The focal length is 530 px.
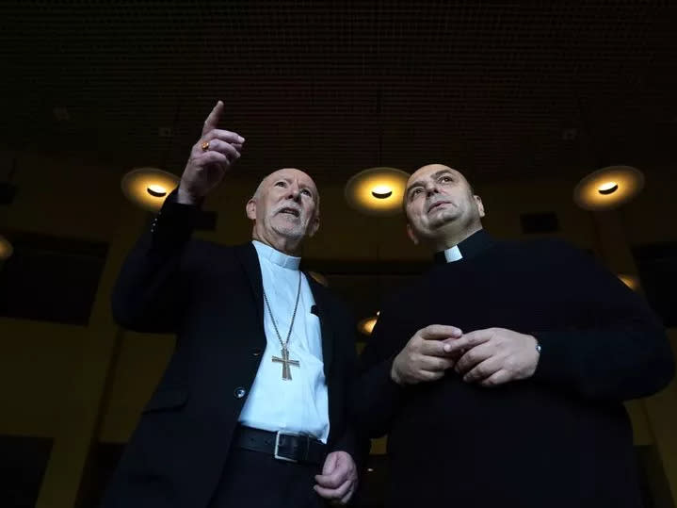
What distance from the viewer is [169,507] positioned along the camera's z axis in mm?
1133

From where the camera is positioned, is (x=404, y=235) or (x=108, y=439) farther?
(x=404, y=235)

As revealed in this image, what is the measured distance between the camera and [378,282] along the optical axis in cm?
737

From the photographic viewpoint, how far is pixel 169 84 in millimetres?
5463

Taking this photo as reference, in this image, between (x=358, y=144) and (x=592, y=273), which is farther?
(x=358, y=144)

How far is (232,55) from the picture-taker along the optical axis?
5.10 metres

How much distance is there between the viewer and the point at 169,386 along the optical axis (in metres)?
1.32

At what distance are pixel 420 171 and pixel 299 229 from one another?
1.51 feet

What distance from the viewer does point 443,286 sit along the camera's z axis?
4.77 ft

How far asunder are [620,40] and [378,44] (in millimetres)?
2233

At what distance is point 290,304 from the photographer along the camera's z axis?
169 centimetres

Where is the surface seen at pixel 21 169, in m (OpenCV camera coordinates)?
(-4.22, -1.13, 7.16)

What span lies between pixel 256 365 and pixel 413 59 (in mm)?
4413

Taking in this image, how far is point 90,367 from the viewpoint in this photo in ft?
20.1

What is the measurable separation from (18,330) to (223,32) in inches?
166

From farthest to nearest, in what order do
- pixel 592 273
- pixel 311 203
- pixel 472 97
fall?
pixel 472 97 > pixel 311 203 > pixel 592 273

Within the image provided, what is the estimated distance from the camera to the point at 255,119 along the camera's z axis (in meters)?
5.90

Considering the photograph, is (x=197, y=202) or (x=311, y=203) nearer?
(x=197, y=202)

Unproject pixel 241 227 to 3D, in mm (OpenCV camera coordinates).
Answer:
(-1325, -360, 7330)

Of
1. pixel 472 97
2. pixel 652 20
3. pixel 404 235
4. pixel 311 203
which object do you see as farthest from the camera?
pixel 404 235

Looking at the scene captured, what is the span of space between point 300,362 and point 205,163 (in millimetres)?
586

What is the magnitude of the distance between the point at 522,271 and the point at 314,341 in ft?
2.10

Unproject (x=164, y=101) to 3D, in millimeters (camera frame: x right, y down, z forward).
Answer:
(-1859, -1628, 5729)
